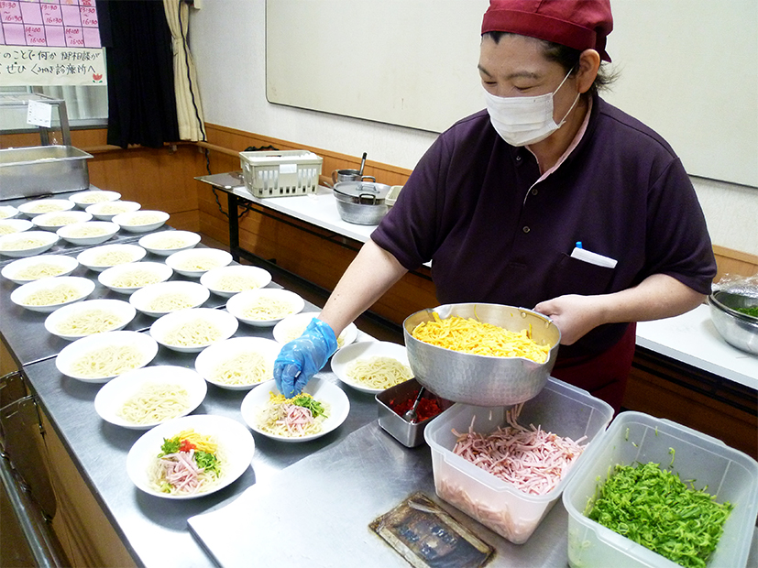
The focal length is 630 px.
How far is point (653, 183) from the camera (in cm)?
125.2
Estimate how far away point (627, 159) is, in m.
1.271
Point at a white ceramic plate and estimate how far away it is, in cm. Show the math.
Position in the image: (202, 425)
Edges: (126, 461), (254, 441)
Size in pixels = sqrt((254 - 126)^2 + (461 - 441)^2) = 130 px
Physical size ≈ 24.4 cm
Distance = focal length * physical size / size in pixels = 630 * 24.4 / 130 = 118.2 cm
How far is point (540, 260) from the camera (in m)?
1.332
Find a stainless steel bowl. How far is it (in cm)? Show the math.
Position in the image: (481, 367)
Edges: (408, 358), (554, 358)
Size in pixels = 554 - 408 = 146 px
Physical size ≈ 23.5 cm
Distance = focal length * physical size / size in pixels = 630 * 23.5 / 146 = 101.4 cm
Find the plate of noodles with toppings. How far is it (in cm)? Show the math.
Position in the image: (191, 456)
Edges: (126, 471), (254, 442)
Size in pixels = sqrt((254 - 126)^2 + (471 - 442)^2) = 131 px
Physical size ≈ 23.8 cm
Distance = focal length * physical size / size in pixels = 630 * 23.8 / 131 = 114.5 cm
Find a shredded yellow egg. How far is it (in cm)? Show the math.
Position in the image: (479, 338)
Edges: (417, 327), (549, 351)
Size in pixels = sqrt((549 - 417)^2 + (351 - 327)^2) = 134 px
Physical size ≈ 23.2 cm
Distance = focal length * physical size / size in pixels = 630 * 23.2 / 134 = 109.1 cm
